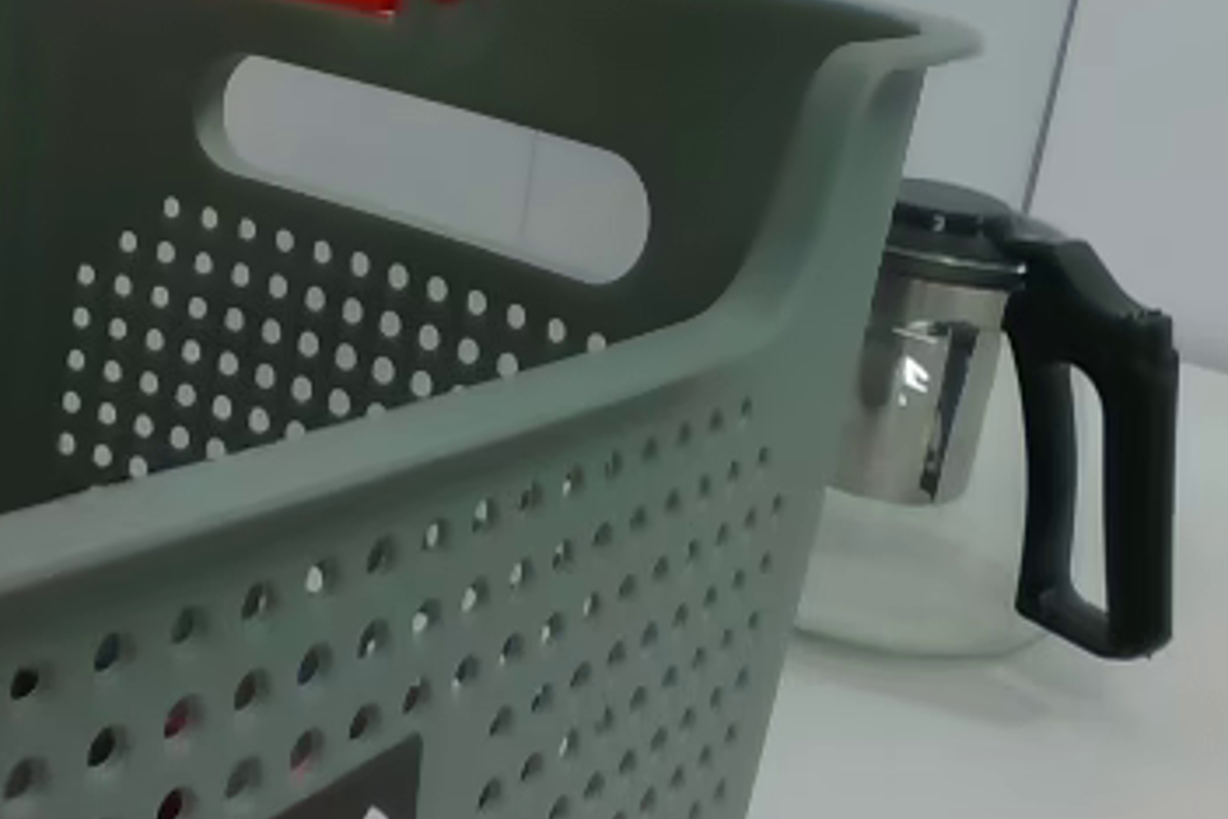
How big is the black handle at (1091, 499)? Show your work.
Real span ~ 10.6 cm
Endpoints: (1091, 250), (1091, 649)
Span in pixels = 649 - 250 = 399 px
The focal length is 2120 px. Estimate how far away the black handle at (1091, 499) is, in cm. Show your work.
Depth = focal length * real span / span in pixels = 2120 * 10.6 / 399 = 56.3 cm
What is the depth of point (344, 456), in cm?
21.8
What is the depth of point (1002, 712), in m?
0.574
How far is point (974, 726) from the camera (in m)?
0.562
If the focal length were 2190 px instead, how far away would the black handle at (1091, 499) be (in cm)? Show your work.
Depth = focal length * real span / span in pixels = 2190 * 10.6 / 399 = 58.2 cm
